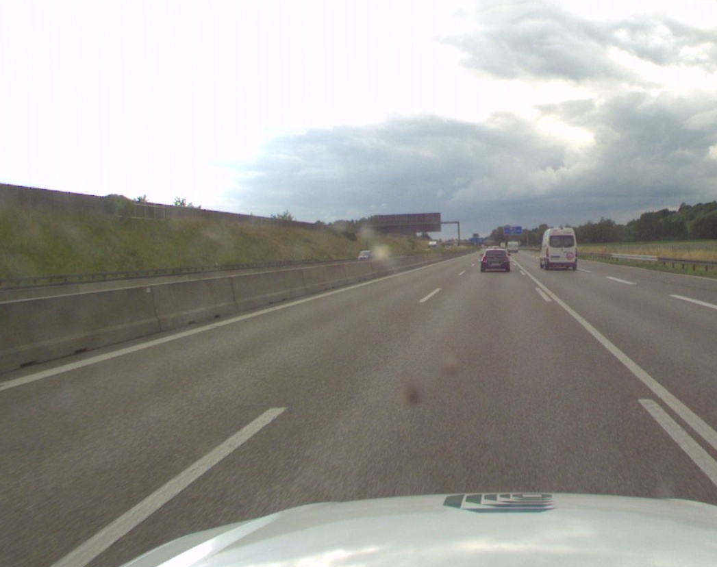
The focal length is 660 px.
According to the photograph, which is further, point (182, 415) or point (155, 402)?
point (155, 402)

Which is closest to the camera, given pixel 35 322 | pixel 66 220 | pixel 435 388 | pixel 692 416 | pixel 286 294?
pixel 692 416

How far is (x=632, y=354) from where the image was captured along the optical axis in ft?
29.5

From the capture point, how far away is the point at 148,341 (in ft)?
42.1

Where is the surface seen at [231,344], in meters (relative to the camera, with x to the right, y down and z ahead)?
(-1.98, 0.98, 11.99)

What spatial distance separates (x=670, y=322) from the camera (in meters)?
12.5

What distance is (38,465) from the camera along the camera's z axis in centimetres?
560

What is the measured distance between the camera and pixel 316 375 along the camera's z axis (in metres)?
8.65

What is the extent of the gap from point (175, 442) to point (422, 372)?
334 cm

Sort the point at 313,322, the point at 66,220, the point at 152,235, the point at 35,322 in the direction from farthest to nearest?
the point at 152,235, the point at 66,220, the point at 313,322, the point at 35,322

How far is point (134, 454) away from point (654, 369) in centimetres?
579

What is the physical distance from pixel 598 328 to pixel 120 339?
8451mm

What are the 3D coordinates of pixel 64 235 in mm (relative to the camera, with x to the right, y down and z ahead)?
(-23063, -4099, 60138)

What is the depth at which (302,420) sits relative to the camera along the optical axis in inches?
251

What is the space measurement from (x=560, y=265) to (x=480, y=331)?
92.5 feet

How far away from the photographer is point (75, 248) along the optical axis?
2320 inches

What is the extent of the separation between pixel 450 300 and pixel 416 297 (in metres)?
2.10

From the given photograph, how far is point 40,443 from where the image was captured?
635cm

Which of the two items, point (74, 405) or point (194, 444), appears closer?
point (194, 444)

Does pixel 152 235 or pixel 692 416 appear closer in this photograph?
pixel 692 416

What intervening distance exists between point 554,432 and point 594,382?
2.07 m

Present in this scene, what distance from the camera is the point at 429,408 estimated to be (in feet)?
21.5

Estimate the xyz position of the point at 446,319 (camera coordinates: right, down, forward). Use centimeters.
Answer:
(202, 76, 1437)
